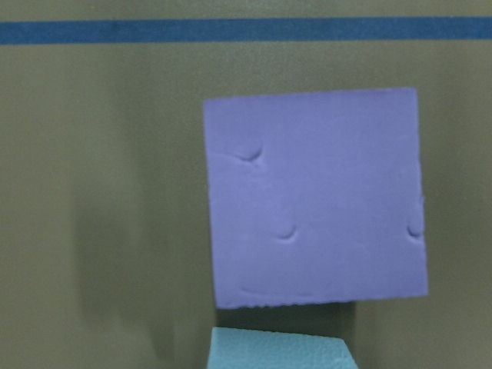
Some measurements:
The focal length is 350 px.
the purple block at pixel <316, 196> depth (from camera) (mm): 101
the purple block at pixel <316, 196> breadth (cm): 6.0
